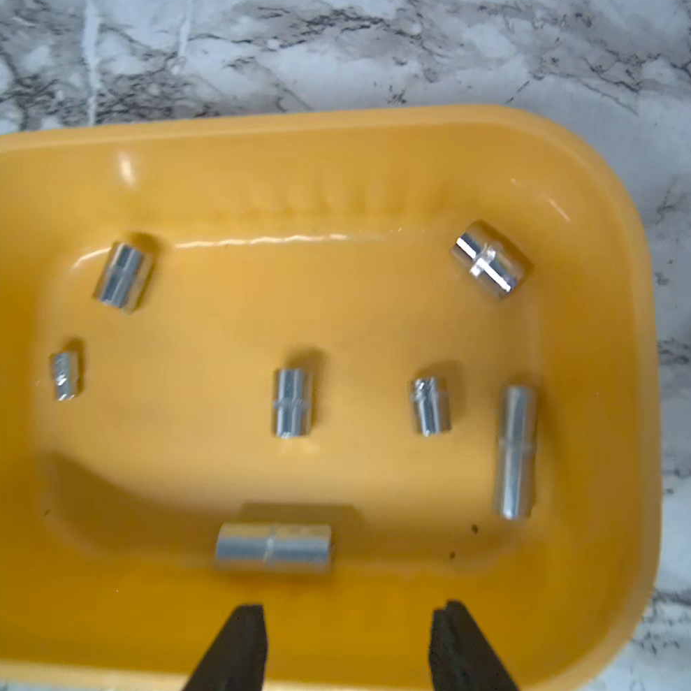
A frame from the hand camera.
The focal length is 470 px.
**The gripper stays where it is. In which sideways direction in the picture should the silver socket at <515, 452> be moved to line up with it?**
left

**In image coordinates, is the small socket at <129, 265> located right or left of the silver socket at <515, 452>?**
left

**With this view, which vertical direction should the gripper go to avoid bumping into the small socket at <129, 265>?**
down

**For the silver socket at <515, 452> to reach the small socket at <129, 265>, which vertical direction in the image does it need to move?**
up

